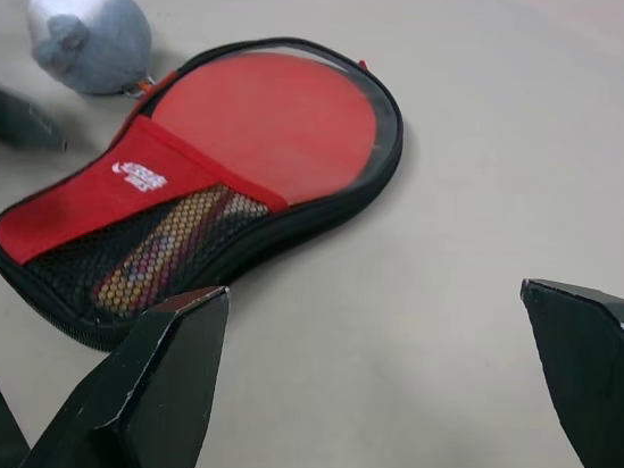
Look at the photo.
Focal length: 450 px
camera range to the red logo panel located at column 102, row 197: 10 in
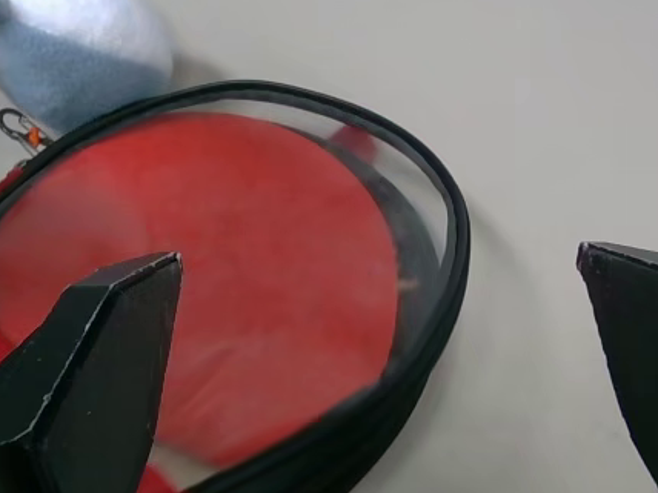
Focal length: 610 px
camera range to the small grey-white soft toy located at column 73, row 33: 9 in
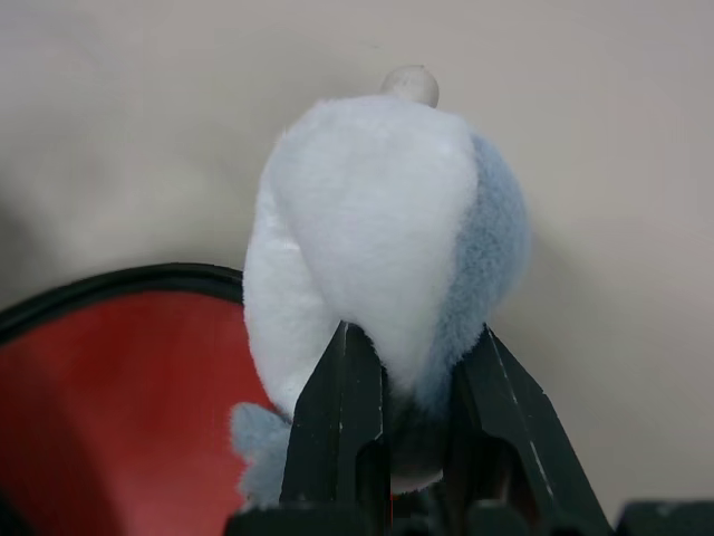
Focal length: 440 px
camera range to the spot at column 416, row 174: 3 in
